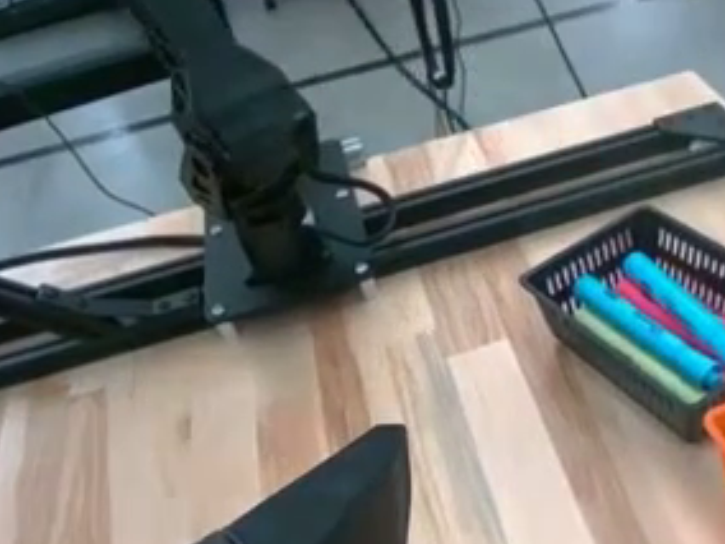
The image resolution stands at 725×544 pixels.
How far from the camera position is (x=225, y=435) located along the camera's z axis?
558 mm

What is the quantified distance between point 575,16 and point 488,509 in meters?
2.750

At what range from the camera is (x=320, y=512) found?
8.0 cm

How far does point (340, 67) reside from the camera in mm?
2948

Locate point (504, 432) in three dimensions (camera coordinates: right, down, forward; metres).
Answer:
(0.086, 0.098, 0.495)

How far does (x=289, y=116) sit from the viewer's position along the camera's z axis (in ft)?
1.859

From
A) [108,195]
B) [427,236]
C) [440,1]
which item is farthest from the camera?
[108,195]

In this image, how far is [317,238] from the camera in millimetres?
639

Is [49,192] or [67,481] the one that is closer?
[67,481]

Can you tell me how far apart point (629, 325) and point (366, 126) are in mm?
2171

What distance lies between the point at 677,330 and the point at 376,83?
7.984 ft

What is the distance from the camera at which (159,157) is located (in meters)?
2.732

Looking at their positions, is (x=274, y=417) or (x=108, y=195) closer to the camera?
(x=274, y=417)

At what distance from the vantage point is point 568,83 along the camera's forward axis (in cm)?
256.3

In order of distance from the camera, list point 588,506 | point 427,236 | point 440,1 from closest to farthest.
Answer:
point 588,506
point 427,236
point 440,1

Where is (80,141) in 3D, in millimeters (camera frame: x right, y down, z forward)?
(-900, -422, 2949)

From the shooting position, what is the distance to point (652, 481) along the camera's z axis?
0.439 meters

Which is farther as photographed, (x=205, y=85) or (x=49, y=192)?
(x=49, y=192)

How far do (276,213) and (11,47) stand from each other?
57.3cm

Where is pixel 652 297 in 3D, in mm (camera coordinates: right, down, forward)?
(187, 16, 512)

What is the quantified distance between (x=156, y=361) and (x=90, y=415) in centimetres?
5.7

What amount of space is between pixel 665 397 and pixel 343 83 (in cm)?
254.2

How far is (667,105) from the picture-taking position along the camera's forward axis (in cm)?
72.2
